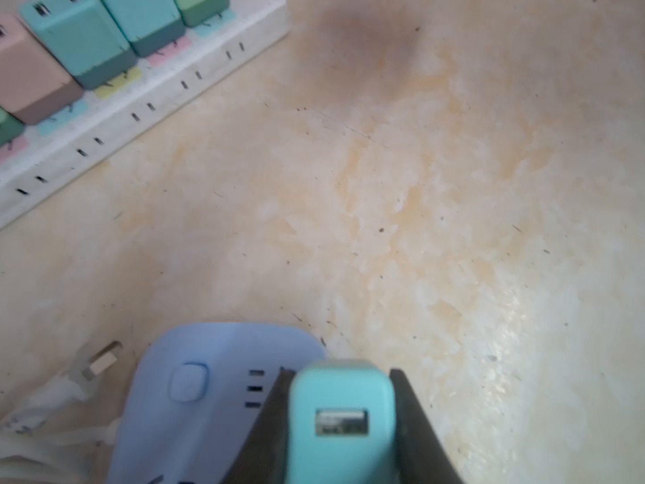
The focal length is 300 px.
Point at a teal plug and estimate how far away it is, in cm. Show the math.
Location: (341, 421)
Endpoints: (288, 424), (395, 424)
Apparent span = 395 - 288 = 107 px
Actual span ≈ 2.4 cm
Distance from the camera = focal length * actual span / apparent span = 300 * 2.4 / 107 = 6.7 cm
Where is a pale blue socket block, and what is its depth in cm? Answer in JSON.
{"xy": [195, 416], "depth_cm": 13.9}
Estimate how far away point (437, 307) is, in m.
0.185
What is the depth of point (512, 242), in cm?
20.0
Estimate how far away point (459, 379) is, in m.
0.170
